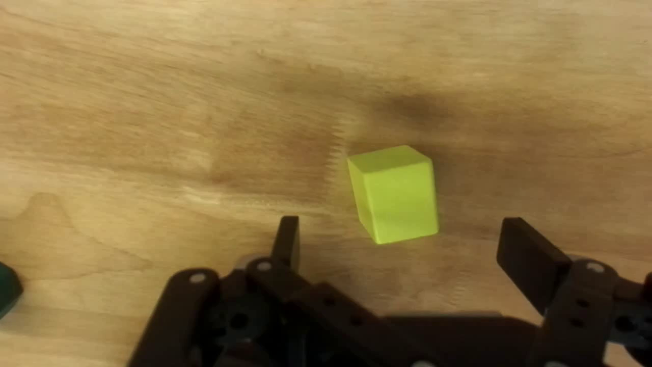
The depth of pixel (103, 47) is 16.1 cm.
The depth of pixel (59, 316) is 21.4 cm.
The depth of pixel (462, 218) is 19.2 cm.
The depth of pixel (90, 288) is 20.7 cm.
